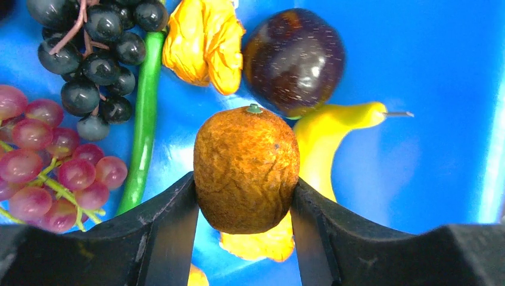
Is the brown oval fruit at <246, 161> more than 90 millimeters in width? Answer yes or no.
No

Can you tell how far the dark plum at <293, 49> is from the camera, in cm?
13.7 centimeters

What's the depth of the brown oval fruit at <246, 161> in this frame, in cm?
10.6 centimeters

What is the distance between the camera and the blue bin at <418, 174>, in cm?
14.3 centimeters

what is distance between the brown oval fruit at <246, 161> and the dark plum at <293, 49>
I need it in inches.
2.8 inches

